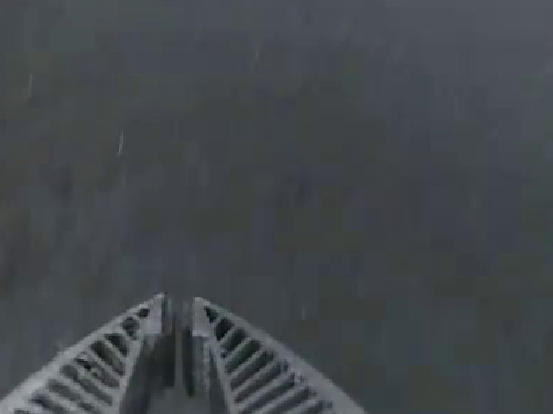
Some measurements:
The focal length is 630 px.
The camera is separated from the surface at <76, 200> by 21.4 centimeters.
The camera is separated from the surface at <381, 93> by 26.1 centimeters.
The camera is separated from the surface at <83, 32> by 25.5 centimeters.
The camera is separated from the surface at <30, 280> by 19.7 centimeters.
